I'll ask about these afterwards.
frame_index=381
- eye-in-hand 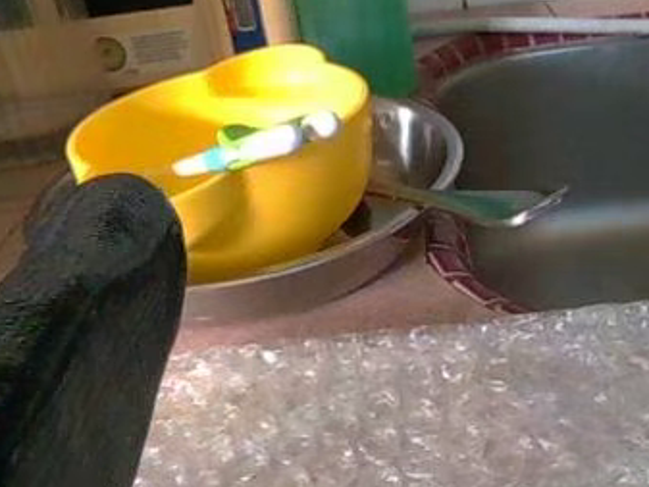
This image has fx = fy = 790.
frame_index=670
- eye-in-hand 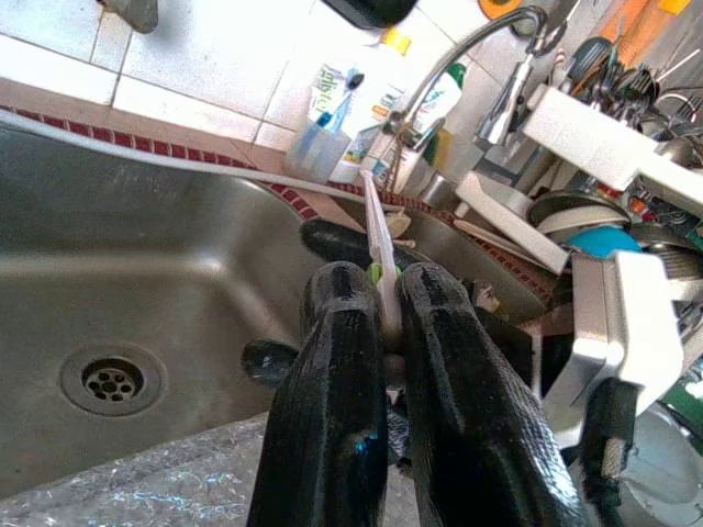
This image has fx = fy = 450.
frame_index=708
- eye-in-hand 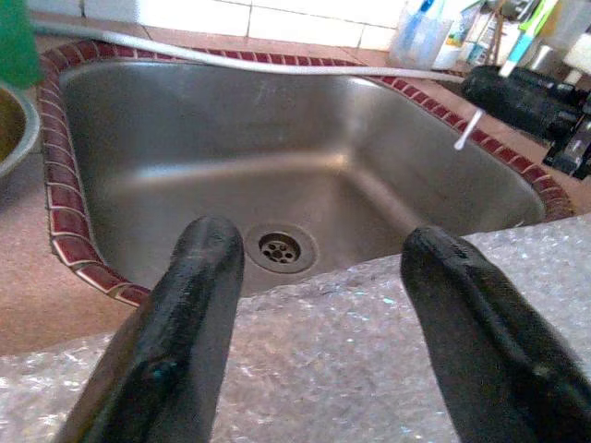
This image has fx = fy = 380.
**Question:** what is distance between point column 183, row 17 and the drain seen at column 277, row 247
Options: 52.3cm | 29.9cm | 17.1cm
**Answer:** 29.9cm

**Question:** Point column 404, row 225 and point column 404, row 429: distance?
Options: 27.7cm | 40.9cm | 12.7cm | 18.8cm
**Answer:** 40.9cm

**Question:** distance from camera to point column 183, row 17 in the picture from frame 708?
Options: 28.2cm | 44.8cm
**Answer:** 44.8cm

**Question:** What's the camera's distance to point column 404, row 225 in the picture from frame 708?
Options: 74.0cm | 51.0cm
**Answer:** 51.0cm

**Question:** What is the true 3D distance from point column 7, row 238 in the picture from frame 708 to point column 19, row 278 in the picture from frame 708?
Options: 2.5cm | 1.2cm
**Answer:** 2.5cm

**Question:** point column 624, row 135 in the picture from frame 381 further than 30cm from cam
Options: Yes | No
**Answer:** Yes

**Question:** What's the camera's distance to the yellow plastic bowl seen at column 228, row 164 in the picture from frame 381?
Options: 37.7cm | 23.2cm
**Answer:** 23.2cm

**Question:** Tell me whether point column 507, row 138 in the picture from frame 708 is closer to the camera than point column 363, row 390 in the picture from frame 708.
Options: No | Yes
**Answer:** No

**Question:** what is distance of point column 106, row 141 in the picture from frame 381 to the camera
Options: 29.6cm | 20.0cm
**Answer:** 29.6cm

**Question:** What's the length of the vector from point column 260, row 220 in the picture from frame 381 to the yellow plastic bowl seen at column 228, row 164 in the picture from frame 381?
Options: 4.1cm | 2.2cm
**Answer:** 2.2cm

